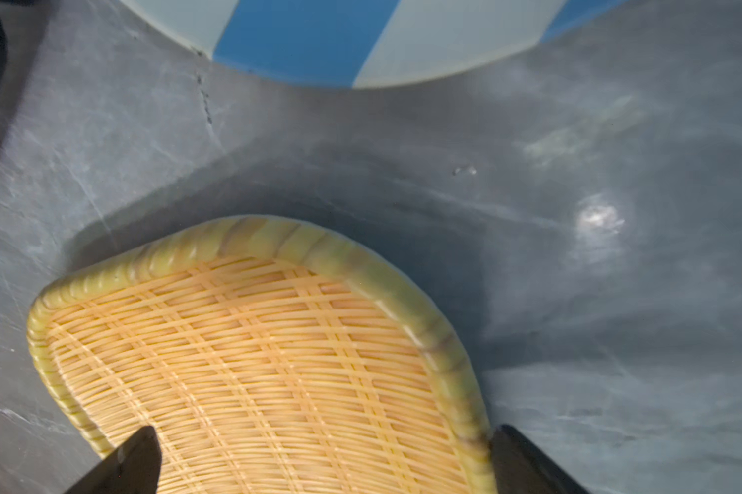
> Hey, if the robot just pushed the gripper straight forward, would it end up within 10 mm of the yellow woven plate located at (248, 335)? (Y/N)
N.
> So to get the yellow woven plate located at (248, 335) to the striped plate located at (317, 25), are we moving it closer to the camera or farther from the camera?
Closer.
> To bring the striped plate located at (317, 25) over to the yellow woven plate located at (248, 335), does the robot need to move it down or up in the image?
Down.
